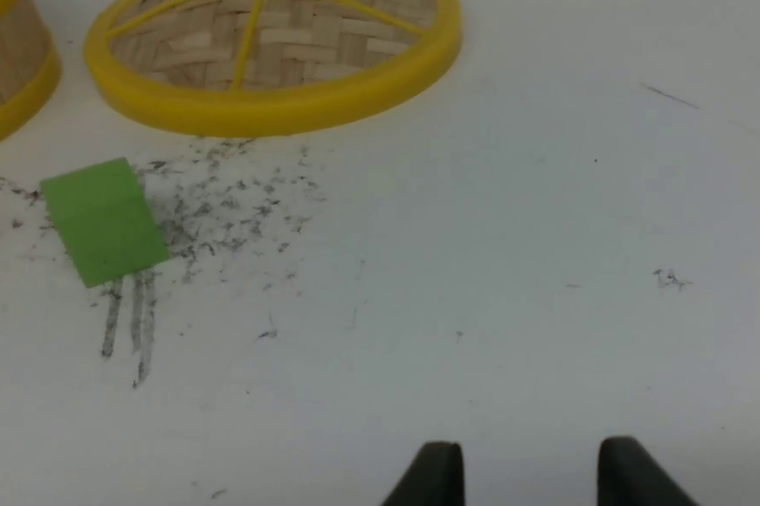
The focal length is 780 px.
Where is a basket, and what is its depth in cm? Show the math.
Pixel: (235, 54)
Edges: (85, 54), (456, 54)
Span in pixels = 456 - 85 = 371 px
True span ~ 21.1 cm
Distance from the camera = focal length * true span / span in pixels = 780 * 21.1 / 371 = 44.4 cm
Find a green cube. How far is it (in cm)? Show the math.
Pixel: (101, 215)
Edges: (81, 168), (126, 274)
Span in pixels = sqrt((126 - 81)**2 + (274 - 168)**2) = 115 px
True span ~ 4.6 cm
Distance from the camera = focal length * true span / span in pixels = 780 * 4.6 / 115 = 31.2 cm
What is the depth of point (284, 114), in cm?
40.5
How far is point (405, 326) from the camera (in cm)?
30.6
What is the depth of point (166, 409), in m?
0.277
